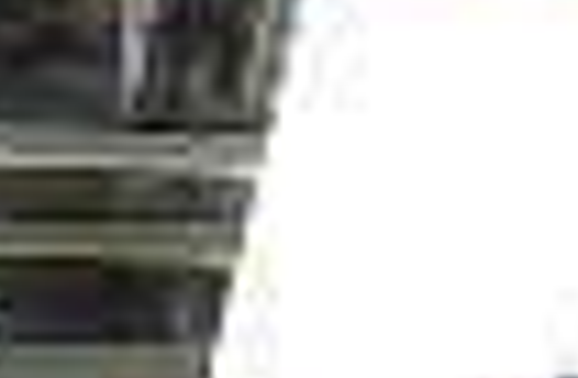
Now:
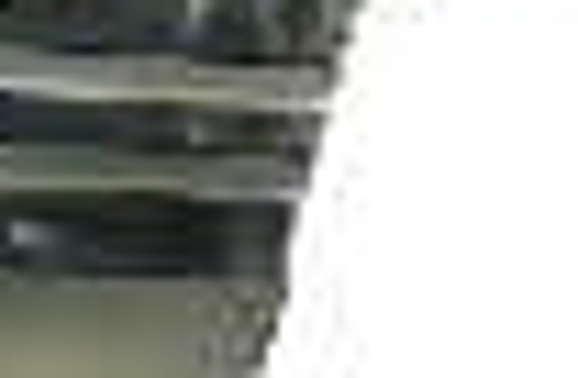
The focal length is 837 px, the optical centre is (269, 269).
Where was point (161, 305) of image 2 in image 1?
[99, 373]
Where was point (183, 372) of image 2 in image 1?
out of view
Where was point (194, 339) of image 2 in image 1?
out of view
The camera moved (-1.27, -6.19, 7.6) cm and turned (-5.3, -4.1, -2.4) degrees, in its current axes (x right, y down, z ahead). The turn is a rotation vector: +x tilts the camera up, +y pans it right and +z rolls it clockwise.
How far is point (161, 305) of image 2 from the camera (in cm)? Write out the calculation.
In image 1: (99, 373)
Lens distortion: small
With the camera's turn undone = (99, 373) rotated by (5.3, 4.1, 2.4) degrees = (159, 288)
Parallax in y = 288 - 305 = -17 px
Pixels from centre = 288 - 269 = 19 px
Depth = (focal length × move down - pixels from centre × move ahead) / parallax = (837 × (-6.19) - 19 × 7.6) / (-17) = (-5181.03 - 144.4) / (-17) = -5325.43 / (-17) = 313.3 cm
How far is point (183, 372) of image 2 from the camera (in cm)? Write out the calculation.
In image 1: out of view, so can't triangulate
Estimated depth ≈ 316.2 cm
